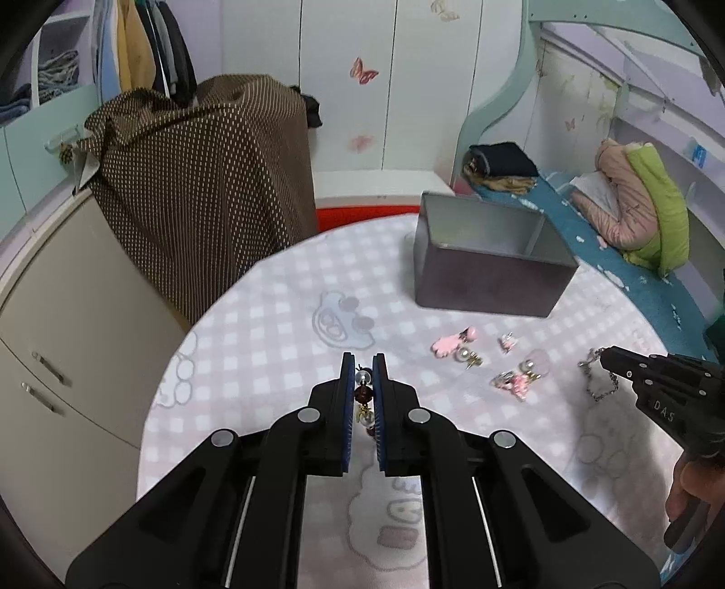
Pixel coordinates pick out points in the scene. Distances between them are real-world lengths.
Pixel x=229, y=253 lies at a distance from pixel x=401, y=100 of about 101 centimeters.
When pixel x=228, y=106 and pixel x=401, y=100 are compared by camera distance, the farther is pixel x=401, y=100.
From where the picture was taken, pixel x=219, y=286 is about 66 centimeters away.
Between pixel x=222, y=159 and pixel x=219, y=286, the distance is 34 centimeters.
